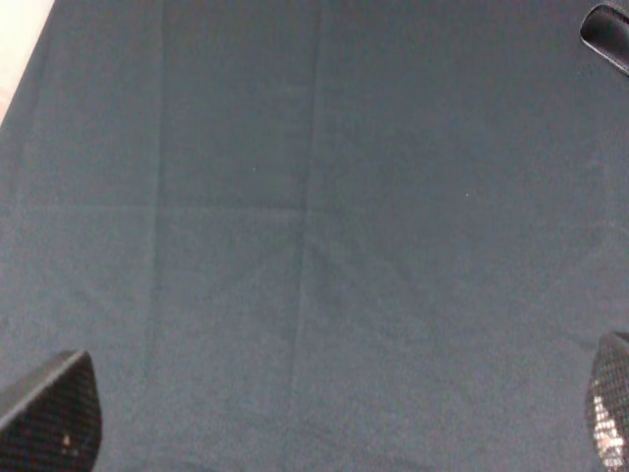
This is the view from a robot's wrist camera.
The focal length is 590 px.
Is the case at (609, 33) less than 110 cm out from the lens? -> Yes
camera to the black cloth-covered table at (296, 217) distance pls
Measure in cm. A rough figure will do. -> Around 39 cm
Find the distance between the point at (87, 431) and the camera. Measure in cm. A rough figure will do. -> Around 9 cm
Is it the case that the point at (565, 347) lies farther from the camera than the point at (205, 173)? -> No
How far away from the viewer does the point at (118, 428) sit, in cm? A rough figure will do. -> Around 10 cm
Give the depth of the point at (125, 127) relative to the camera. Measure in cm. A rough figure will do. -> Around 42 cm
